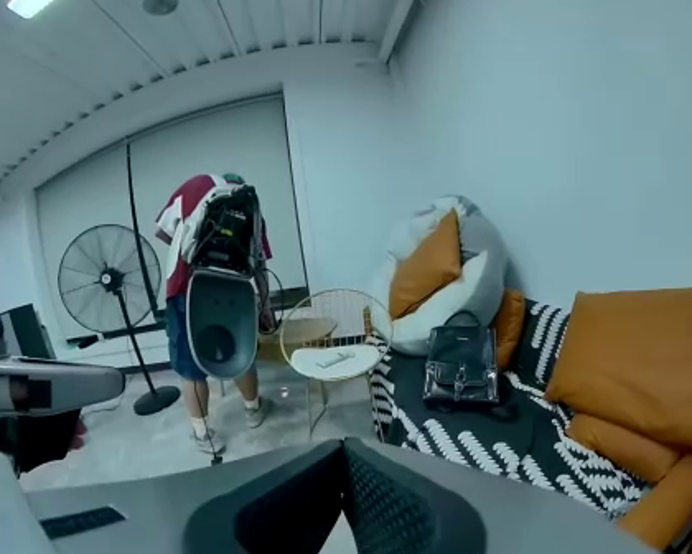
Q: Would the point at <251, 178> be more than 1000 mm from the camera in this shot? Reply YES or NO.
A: YES.
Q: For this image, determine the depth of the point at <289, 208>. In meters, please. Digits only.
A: 2.211
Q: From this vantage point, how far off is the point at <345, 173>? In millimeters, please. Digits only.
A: 2101
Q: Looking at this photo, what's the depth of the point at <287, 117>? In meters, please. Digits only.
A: 2.003
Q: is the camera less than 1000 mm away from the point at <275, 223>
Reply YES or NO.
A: NO.
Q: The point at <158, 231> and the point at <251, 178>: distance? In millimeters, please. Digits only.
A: 1257
